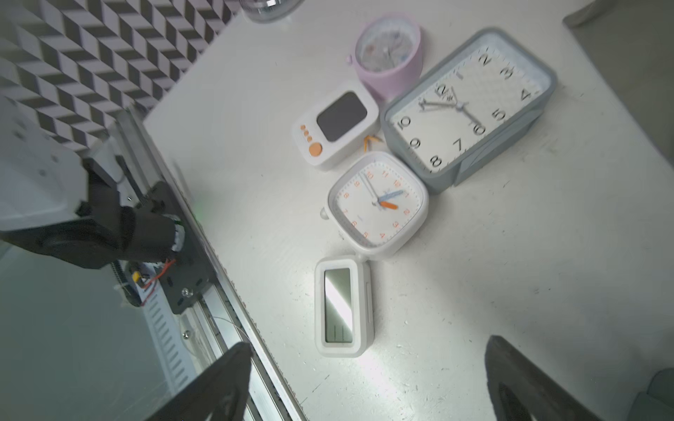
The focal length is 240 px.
[INFO] jaw tips to the white digital clock at pixel 343,305 forward along the approach axis: 10.9cm.
